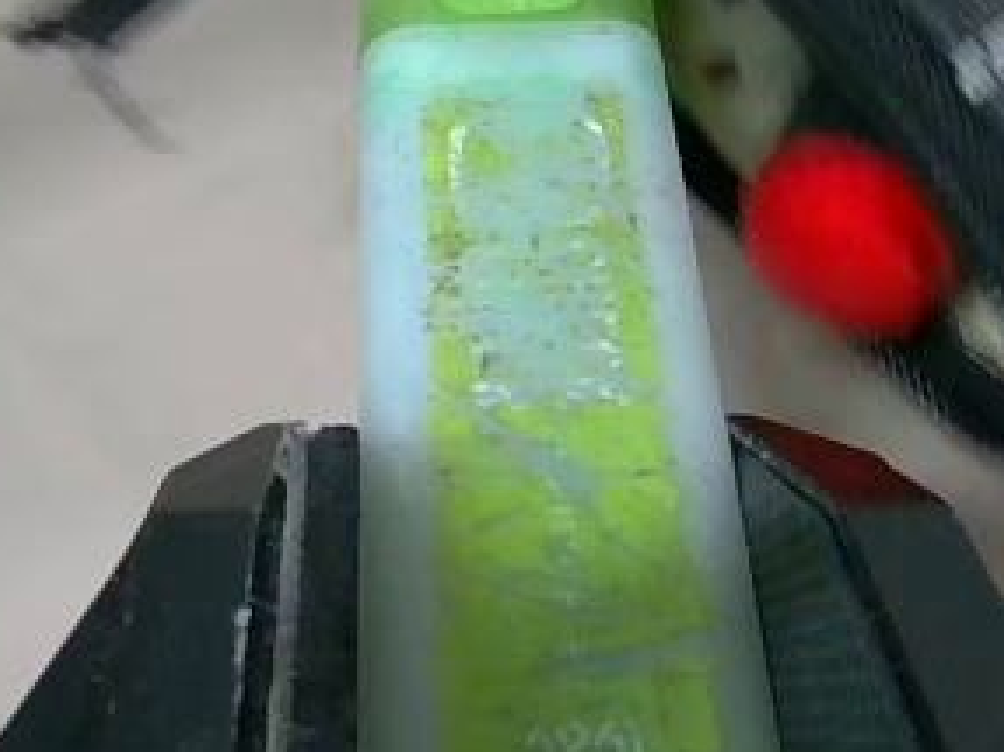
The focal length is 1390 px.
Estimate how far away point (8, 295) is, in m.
0.193
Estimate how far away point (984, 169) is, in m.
0.108
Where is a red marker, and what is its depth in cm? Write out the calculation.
Pixel: (837, 236)
Edges: (770, 158), (928, 316)
Size in pixels = √((928 - 770)² + (316 - 158)²) = 223 px
Real size ≈ 1.9 cm
Distance = focal length × real size / size in pixels = 1390 × 1.9 / 223 = 11.8 cm
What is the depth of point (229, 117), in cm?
19.5
